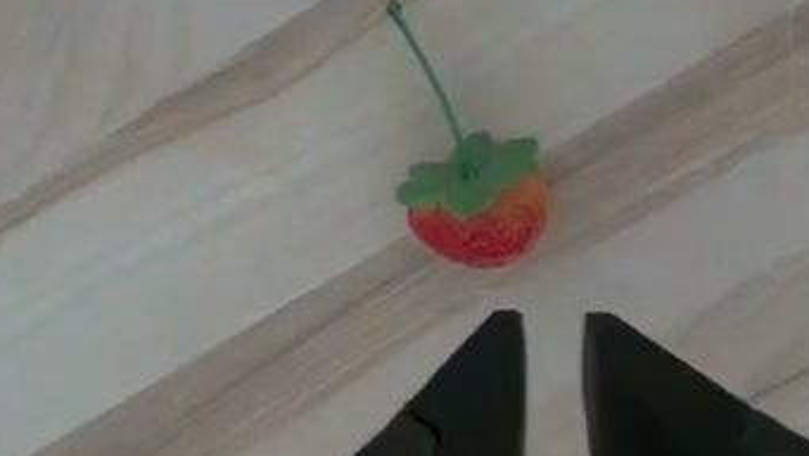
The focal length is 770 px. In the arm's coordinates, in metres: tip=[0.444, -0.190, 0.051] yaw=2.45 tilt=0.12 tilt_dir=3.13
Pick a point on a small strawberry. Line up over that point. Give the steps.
Small strawberry: at (473, 195)
Going straight down, the gripper lands at: (525, 266)
Gap right in the image: about -0.010 m
Gap up in the image: about 0.014 m
Image right, in the arm's axes = (cos(yaw), sin(yaw)) = (cos(2.45), sin(2.45)) = (-0.770, 0.638)
Image up, in the arm's axes = (-sin(yaw), cos(yaw)) = (-0.638, -0.770)
Move = gap right * image right + gap up * image up = -0.010 * (-0.770, 0.638) + 0.014 * (-0.638, -0.770) = (-0.001, -0.017) m
New position = tip + move = (0.444, -0.190) + (-0.001, -0.017) = (0.443, -0.207) m
Distance to move = sqrt((-0.001)^2 + (-0.017)^2) = 0.017 m
Lined up before moving (within 0.02 m)? 0.017 < 0.02, so yes
